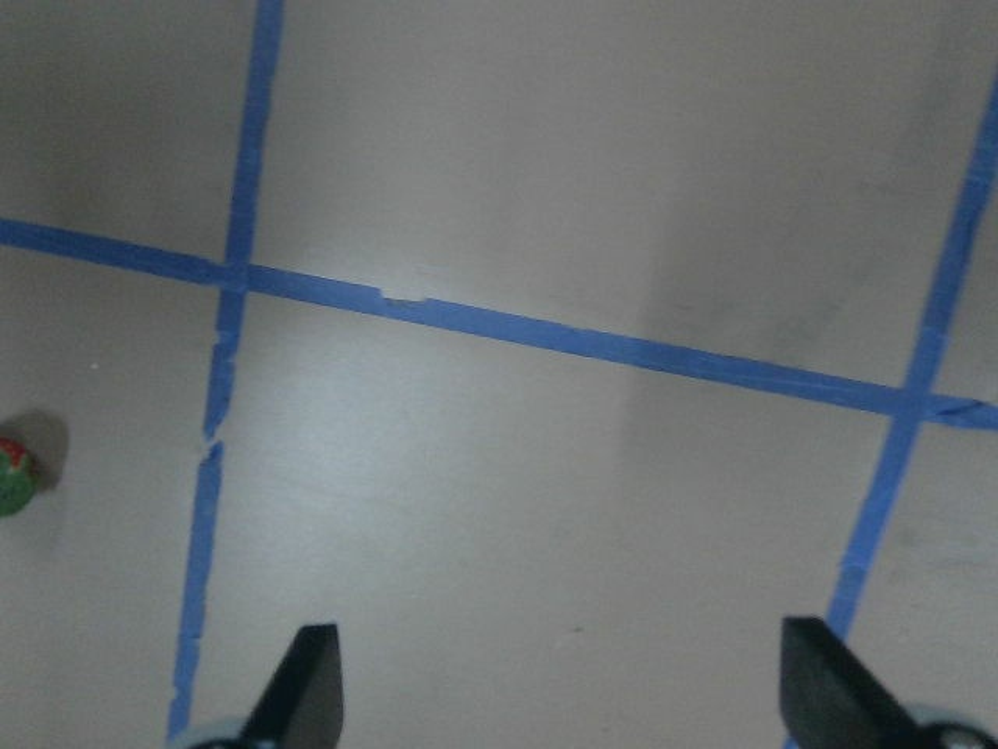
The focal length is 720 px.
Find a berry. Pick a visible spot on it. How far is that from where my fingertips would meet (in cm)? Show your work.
Where the fingertips would meet: pixel (555, 637), depth: about 16.0 cm
Berry: pixel (14, 475), depth: about 27.7 cm
Ahead = object depth - fingertip depth = 27.7 - 16.0 = 11.7 cm
Right of the fingertips: about -19.9 cm
Down from the fingertips: about -2.0 cm
Straight-line distance = sqrt(ahead^2 + right^2 + down^2) = sqrt(11.7^2 + (-19.9)^2 + (-2.0)^2) = 23.2 cm
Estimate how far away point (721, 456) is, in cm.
26.1
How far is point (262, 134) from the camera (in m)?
0.254
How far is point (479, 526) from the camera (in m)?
0.274
